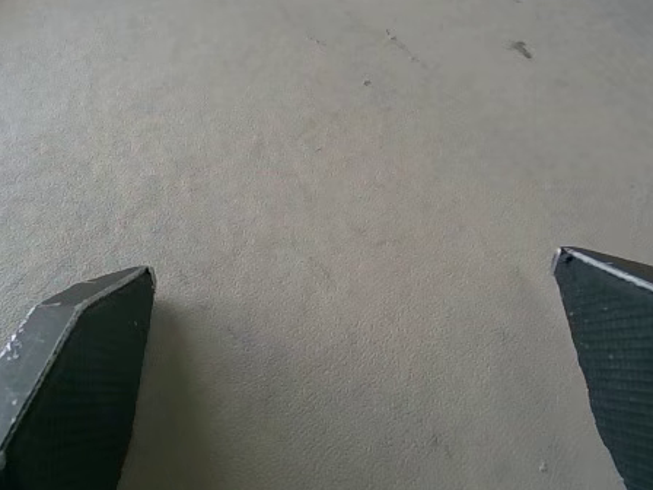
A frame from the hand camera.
Looking at the surface at (569, 454) and the surface at (642, 164), the one further back is the surface at (642, 164).
By my estimate, the surface at (303, 85) is 152 mm from the camera.
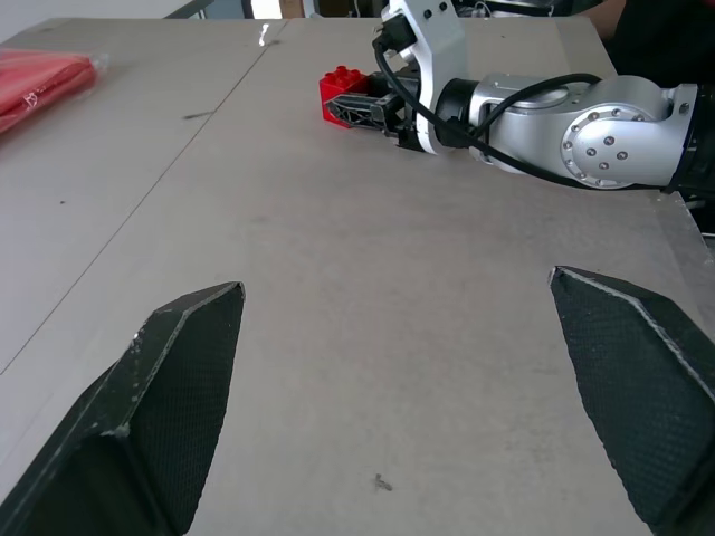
Looking at the surface at (378, 261) and the surface at (532, 504), the one further back is the surface at (378, 261).
By my estimate, the surface at (483, 140) is 302 mm from the camera.
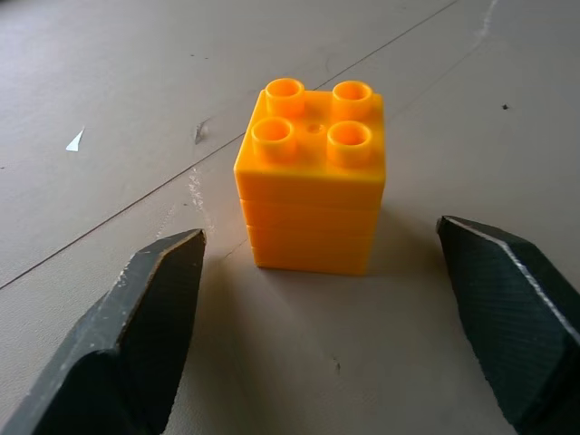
Looking at the surface at (327, 340) and the surface at (136, 146), the one further back is the surface at (136, 146).
By my estimate, the surface at (284, 322) is 92 mm from the camera.
